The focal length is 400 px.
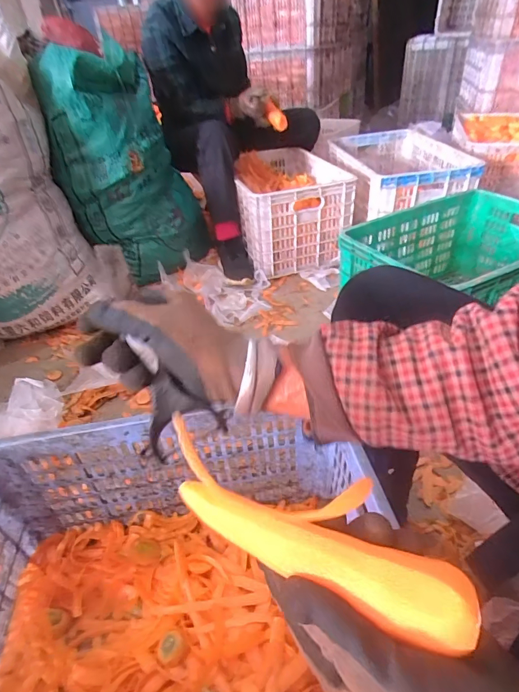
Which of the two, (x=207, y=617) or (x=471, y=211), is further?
(x=471, y=211)

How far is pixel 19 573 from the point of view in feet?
1.944

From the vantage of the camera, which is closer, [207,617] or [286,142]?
[207,617]

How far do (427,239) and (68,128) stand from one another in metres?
1.015

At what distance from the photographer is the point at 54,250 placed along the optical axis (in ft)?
3.619

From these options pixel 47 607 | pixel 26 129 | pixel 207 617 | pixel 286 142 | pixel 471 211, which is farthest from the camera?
pixel 286 142

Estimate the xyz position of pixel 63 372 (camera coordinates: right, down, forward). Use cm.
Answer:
(-51.1, 6.8, 105.0)

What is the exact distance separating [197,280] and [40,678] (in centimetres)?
102.1

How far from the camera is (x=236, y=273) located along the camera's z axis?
125.9 cm

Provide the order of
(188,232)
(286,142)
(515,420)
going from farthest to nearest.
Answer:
1. (286,142)
2. (188,232)
3. (515,420)

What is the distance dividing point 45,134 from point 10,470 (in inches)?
35.88

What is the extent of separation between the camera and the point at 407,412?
27.7 centimetres

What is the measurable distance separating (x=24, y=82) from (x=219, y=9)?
797 millimetres

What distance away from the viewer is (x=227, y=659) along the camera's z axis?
49.0cm

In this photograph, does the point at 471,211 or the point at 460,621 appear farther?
the point at 471,211

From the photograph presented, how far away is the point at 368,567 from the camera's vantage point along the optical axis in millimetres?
209

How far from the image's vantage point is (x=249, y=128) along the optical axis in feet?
4.545

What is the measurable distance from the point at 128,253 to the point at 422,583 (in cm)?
127.5

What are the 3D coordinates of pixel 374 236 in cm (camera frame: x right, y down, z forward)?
(29.4, -28.0, 103.3)

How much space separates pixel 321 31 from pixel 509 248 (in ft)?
5.545

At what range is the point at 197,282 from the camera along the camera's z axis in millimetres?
1311

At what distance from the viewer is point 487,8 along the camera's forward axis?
1.734m

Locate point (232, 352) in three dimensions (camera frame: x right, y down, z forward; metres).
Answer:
(-0.020, 0.005, 0.296)
